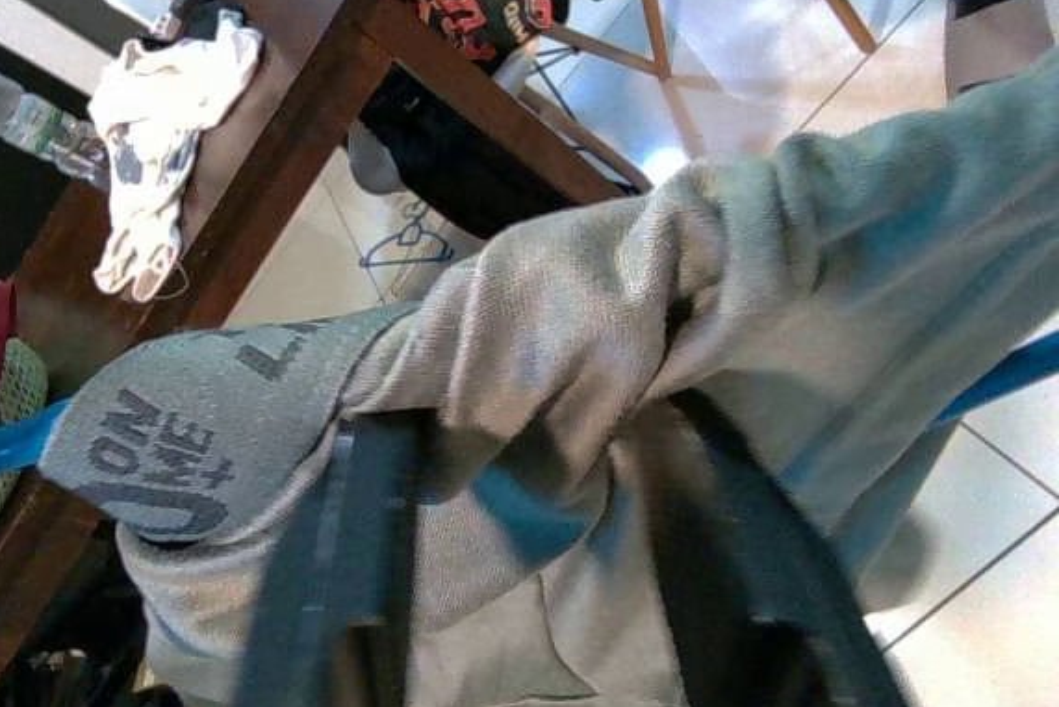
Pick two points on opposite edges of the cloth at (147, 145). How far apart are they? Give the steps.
True span ≈ 27.8 cm
Edge pixels: (94, 278), (191, 39)
Apparent span = √((191 − 94)² + (278 − 39)²) = 258 px
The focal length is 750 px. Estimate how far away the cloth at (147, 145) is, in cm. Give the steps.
Depth = focal length × true span ÷ apparent span = 750 × 27.8 ÷ 258 = 80.8 cm
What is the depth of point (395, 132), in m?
1.01
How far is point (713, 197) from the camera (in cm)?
9.4
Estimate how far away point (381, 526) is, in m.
0.07
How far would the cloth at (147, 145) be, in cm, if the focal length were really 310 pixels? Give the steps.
Depth = focal length × true span ÷ apparent span = 310 × 27.8 ÷ 258 = 33.4 cm
